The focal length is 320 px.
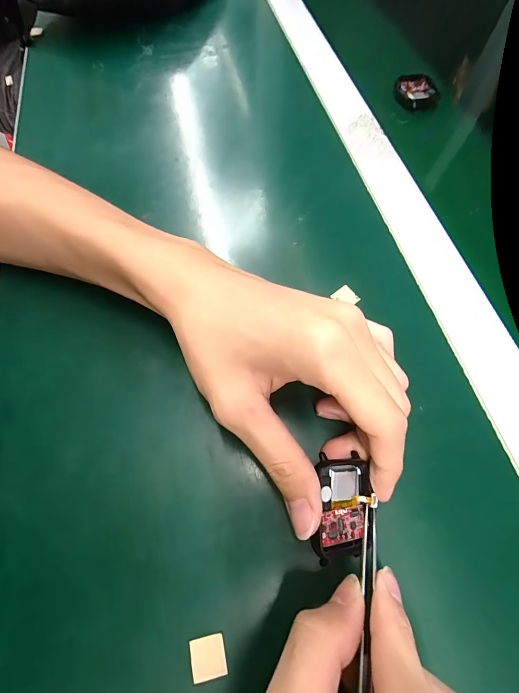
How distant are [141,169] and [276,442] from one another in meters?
0.272

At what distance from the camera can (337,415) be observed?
0.182m

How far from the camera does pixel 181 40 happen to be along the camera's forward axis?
0.373 metres

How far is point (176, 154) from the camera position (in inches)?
11.40

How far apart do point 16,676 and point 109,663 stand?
0.042 metres

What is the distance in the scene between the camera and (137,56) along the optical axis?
1.203 feet

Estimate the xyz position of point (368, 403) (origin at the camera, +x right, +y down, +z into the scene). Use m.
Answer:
(0.047, 0.025, 0.140)

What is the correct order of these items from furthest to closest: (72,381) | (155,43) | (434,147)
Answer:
1. (434,147)
2. (155,43)
3. (72,381)

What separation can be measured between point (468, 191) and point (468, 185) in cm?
1.8

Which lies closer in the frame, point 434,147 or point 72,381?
point 72,381

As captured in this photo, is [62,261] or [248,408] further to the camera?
[62,261]

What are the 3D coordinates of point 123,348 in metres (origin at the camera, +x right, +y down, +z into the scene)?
(-0.092, 0.001, 0.219)

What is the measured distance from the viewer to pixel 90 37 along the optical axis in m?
0.380

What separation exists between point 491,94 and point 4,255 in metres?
0.882

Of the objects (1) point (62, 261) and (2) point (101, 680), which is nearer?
(2) point (101, 680)

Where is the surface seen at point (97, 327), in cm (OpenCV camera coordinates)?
(-11.2, -1.3, 22.4)

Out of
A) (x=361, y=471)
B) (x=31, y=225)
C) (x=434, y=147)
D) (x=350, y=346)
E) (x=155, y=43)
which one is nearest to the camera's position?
(x=350, y=346)

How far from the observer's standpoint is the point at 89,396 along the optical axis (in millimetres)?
210

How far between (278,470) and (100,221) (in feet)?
0.555

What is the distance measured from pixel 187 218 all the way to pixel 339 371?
19.3 centimetres

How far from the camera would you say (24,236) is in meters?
0.202

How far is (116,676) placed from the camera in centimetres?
15.0

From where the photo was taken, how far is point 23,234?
201mm
